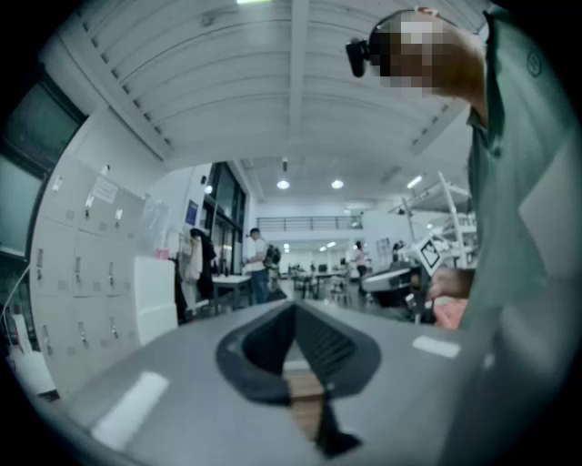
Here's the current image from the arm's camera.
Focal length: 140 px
Looking at this photo, what's the depth of pixel <186, 145>, in meters? Reply in plain English.
The z-distance from the camera to pixel <186, 145> is 1.42 meters.
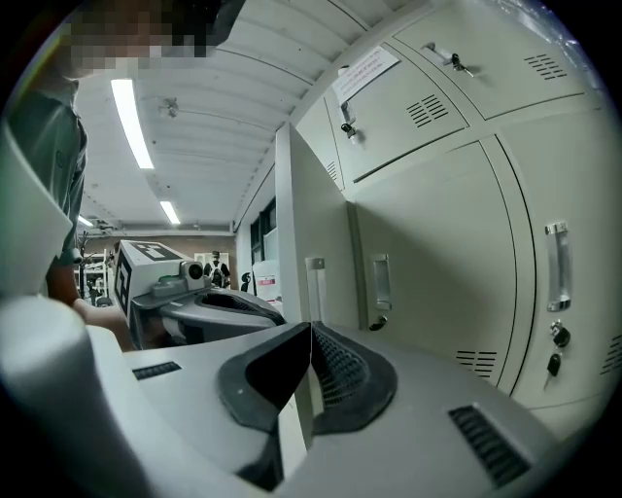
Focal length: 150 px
Looking at this photo, what's the depth of pixel <330, 153>, in meters? Reply in plain English.
The z-distance from the camera to pixel <330, 153> is 0.38 meters.
